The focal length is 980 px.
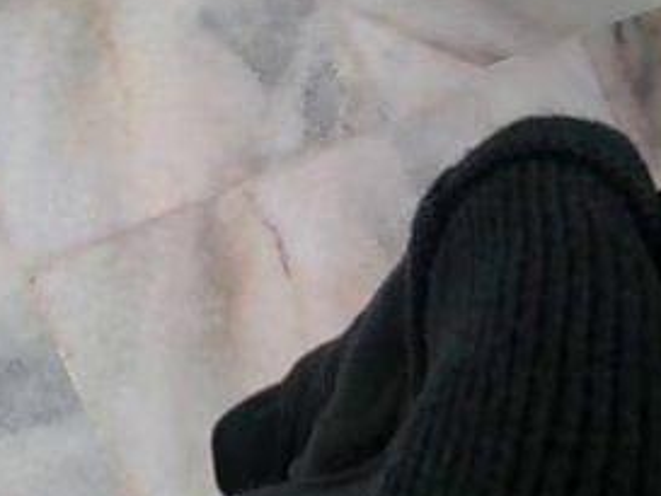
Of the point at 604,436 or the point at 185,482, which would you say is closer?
the point at 604,436

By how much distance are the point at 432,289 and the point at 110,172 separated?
873mm

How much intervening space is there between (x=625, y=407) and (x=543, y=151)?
0.022 m

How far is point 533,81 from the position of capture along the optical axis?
0.947 meters

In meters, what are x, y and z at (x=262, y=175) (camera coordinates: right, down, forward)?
(-0.059, -0.067, 0.916)

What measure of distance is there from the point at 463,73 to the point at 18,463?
524mm

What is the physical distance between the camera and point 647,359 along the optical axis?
0.060 meters

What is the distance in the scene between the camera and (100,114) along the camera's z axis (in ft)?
3.101

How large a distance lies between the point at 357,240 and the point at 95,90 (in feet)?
0.940

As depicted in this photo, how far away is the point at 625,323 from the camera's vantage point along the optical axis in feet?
0.202

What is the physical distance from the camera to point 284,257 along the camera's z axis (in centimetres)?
88.3

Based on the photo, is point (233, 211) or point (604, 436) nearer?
point (604, 436)

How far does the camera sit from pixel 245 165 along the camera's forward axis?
91.9 cm

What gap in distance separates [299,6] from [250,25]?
52 mm

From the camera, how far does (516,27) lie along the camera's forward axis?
3.188ft

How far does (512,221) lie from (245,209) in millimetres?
839

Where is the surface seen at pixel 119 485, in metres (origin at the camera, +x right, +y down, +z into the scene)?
(-0.164, 0.189, 0.813)

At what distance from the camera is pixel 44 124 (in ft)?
3.091

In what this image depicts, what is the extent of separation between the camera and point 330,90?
3.110ft

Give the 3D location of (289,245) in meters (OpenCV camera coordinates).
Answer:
(-0.034, -0.002, 0.887)
